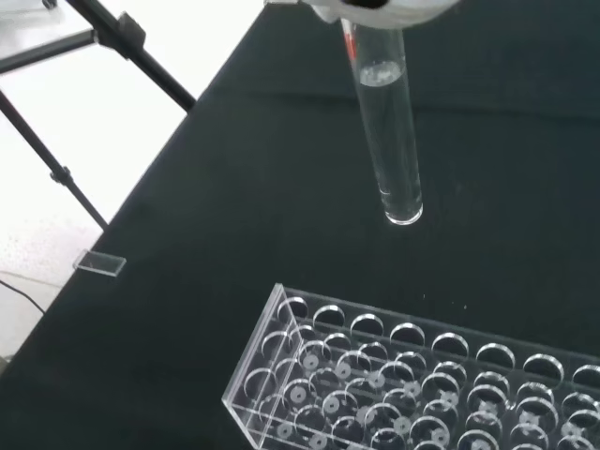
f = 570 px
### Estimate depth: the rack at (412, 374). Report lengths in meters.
0.381 metres

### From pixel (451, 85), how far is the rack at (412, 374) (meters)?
0.321 metres

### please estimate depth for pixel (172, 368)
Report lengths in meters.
0.422 metres

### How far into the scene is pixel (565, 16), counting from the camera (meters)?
0.623 metres

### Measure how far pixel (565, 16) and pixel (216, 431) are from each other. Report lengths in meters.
0.553 metres

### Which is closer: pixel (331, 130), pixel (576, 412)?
Pixel (576, 412)

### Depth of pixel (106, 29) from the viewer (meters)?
0.542 metres

